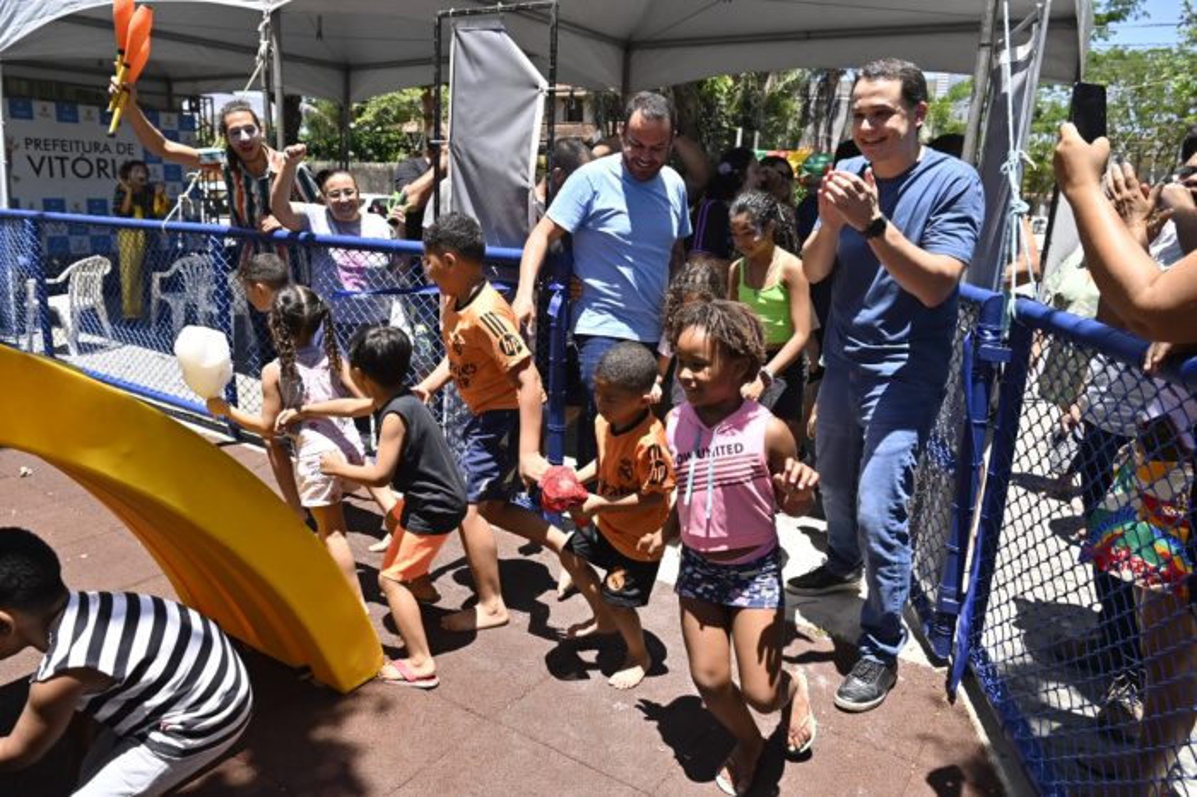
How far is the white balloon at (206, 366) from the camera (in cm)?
328.7
